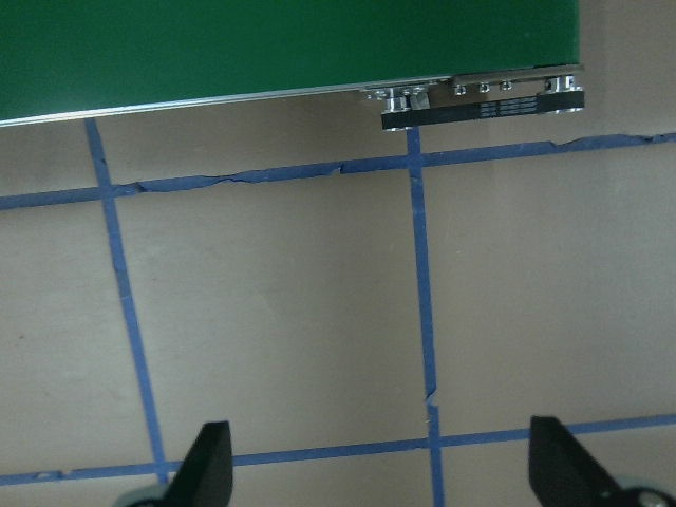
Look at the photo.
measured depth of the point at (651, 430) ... 42.4 centimetres
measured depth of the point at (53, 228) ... 38.8 centimetres
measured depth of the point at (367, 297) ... 40.0 centimetres
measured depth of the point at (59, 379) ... 41.5 centimetres
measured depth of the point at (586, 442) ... 42.6 centimetres
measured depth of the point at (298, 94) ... 30.2 centimetres
